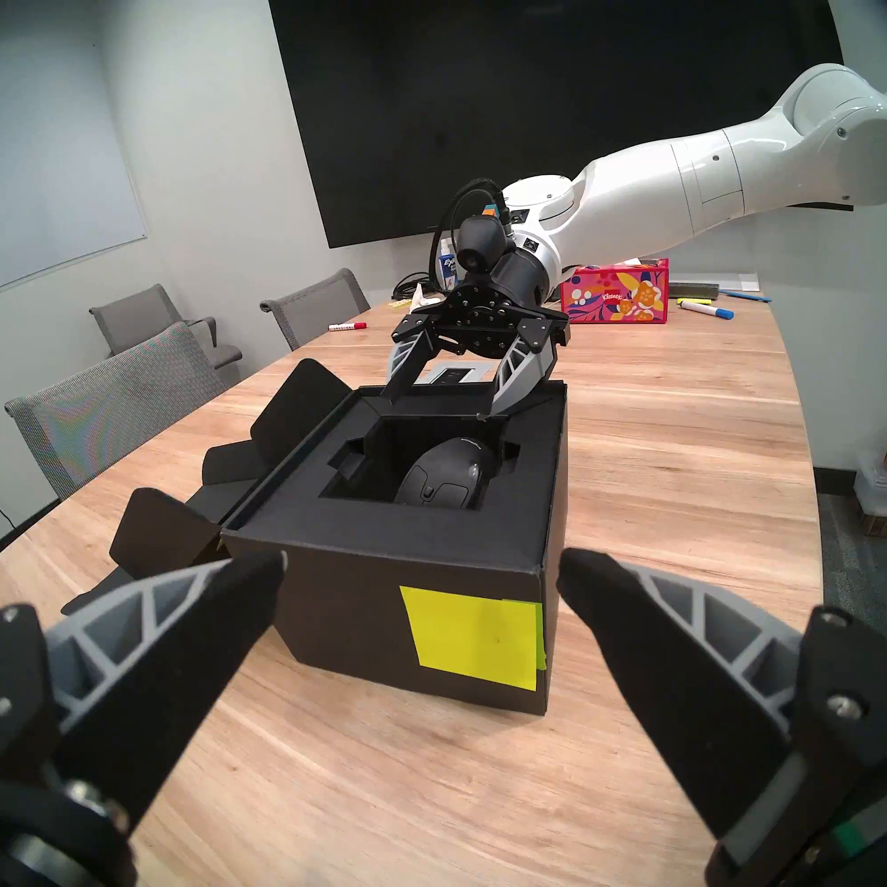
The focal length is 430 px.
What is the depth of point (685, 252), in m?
1.178
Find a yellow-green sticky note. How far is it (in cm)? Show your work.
Position in the image: (478, 637)
Endpoints: (412, 632), (542, 648)
Size in the image = √((542 − 412)² + (648 − 632)²) = 131 px
True size ≈ 7.9 cm
Distance from the camera = focal length × true size ÷ size in the image = 430 × 7.9 ÷ 131 = 25.9 cm
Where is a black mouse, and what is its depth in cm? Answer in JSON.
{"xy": [443, 476], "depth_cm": 33.7}
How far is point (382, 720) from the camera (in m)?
0.303
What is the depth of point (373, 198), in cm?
143.4
